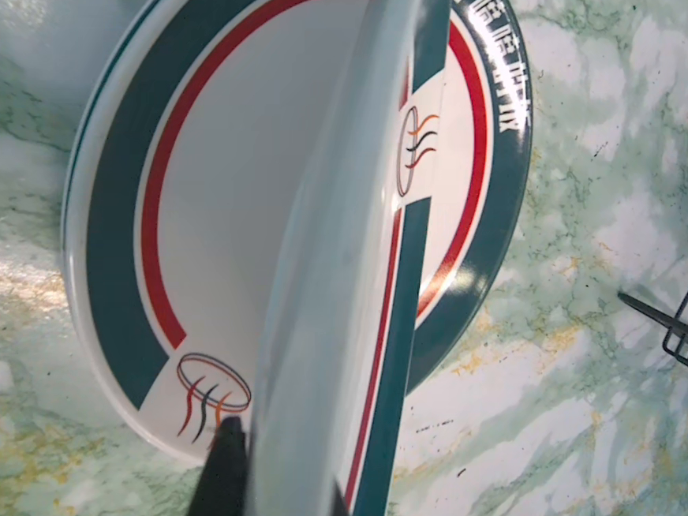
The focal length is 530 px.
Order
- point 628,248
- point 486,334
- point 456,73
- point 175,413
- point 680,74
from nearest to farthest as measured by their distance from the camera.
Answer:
point 175,413, point 456,73, point 486,334, point 680,74, point 628,248

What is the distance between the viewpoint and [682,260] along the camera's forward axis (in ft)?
1.418

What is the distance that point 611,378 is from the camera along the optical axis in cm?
42.8

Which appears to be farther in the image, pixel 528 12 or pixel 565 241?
pixel 565 241

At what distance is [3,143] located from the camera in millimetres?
127

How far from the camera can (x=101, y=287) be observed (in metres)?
0.137

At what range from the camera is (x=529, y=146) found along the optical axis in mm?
229

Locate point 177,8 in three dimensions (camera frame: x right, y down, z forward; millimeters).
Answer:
(-41, -58, 120)

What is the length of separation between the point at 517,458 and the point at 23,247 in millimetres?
333

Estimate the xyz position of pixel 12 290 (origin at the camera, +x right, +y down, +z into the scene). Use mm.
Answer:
(-96, 9, 145)

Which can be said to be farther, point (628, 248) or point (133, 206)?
point (628, 248)

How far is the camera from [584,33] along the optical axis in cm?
26.4

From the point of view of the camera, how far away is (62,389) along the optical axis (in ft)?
0.552

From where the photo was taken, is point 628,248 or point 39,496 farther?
point 628,248

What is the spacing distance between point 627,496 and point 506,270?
33.0 centimetres

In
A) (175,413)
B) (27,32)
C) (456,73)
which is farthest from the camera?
(456,73)

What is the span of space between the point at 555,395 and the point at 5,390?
1.078ft

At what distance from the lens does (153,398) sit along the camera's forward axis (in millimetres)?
162

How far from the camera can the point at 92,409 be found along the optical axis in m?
0.179

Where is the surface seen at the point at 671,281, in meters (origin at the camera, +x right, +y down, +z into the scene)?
(0.227, 0.009, 0.432)

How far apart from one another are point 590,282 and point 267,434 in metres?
0.320

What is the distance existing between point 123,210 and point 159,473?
0.373 feet

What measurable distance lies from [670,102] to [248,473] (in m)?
0.349
